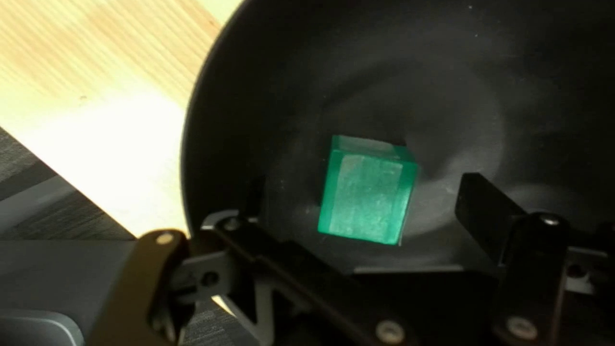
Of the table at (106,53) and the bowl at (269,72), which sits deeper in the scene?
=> the table
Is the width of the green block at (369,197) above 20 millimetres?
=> yes
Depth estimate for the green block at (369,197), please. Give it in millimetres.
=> 161 millimetres
